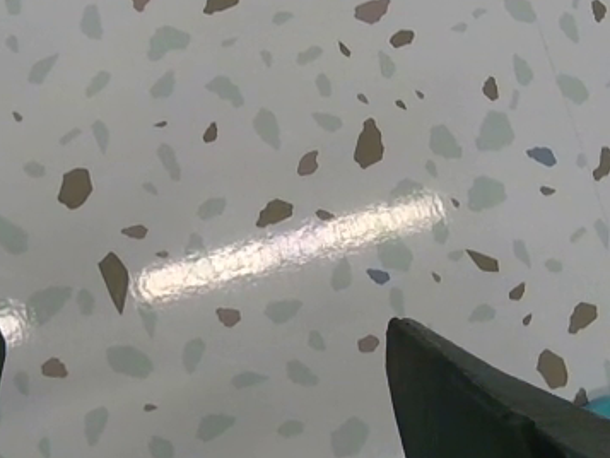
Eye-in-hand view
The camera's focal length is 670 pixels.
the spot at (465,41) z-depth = 35.0cm
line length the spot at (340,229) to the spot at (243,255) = 4.8cm
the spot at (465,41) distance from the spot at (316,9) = 7.9cm
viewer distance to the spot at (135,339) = 28.4cm
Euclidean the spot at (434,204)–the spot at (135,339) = 15.5cm
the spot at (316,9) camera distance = 33.2cm
